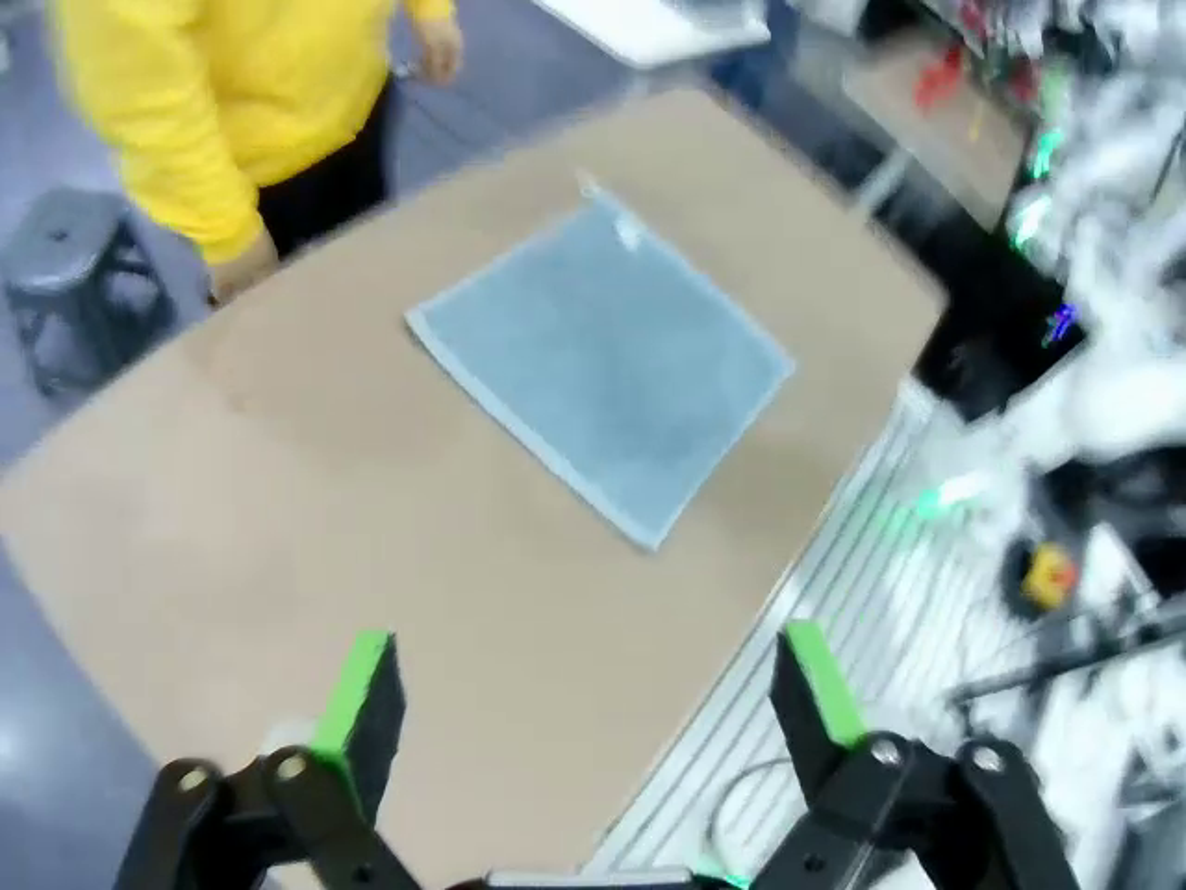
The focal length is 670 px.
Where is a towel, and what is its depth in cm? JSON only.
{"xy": [603, 362], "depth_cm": 70.9}
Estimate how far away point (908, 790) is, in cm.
8.9
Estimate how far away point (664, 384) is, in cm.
72.3
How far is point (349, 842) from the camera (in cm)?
7.7
